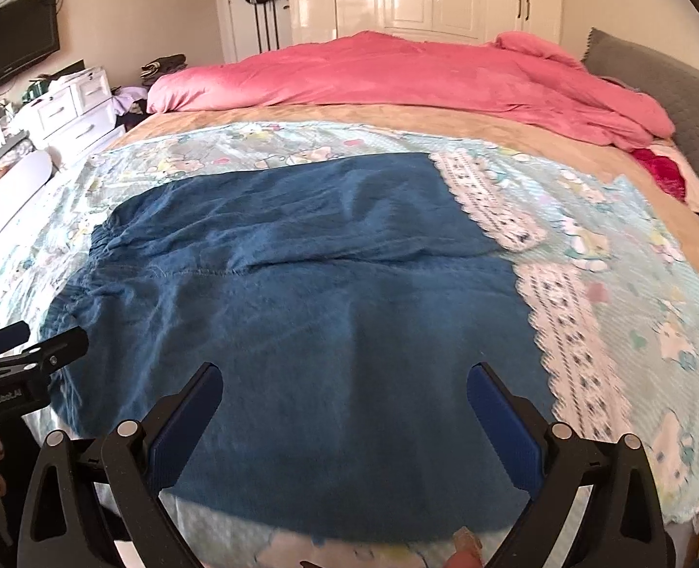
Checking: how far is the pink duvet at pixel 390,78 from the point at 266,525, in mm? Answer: 788 millimetres
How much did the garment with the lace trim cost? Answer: The photo can't show that.
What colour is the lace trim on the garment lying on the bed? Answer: The lace trim is white or off-white.
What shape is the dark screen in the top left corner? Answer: It looks rectangular, though only part of it is in view.
